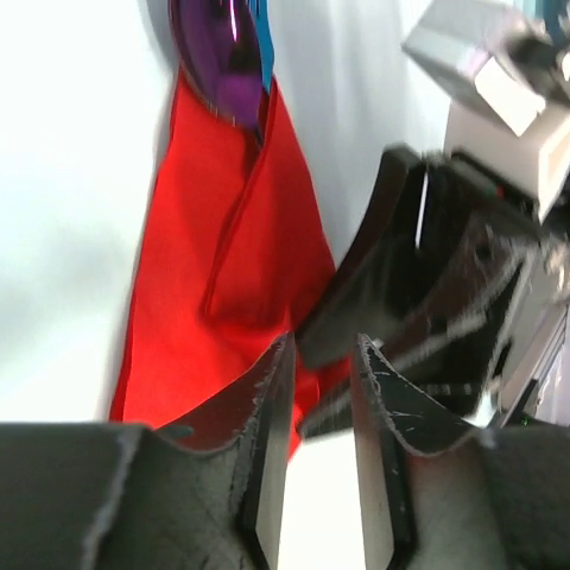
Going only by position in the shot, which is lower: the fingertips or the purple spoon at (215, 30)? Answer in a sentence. The fingertips are lower in the shot.
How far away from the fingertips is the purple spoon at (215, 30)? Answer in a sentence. The purple spoon at (215, 30) is located 11.3 centimetres from the end effector's fingertips.
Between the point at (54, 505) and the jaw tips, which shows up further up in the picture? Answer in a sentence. The jaw tips are further up in the picture.
